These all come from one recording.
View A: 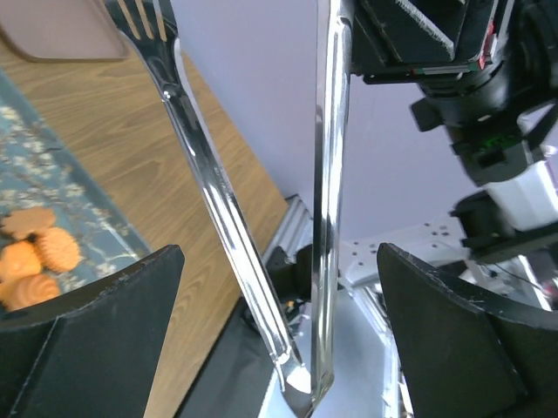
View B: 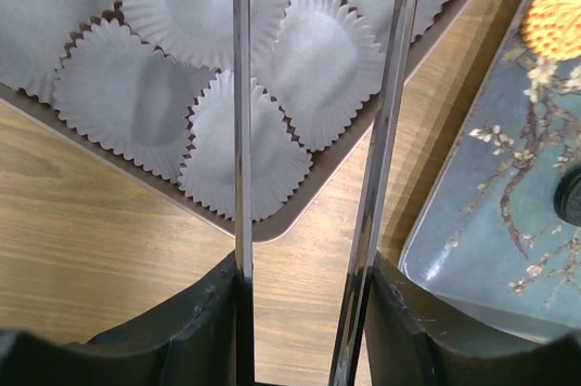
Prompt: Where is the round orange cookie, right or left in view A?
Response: left

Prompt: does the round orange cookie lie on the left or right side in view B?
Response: right

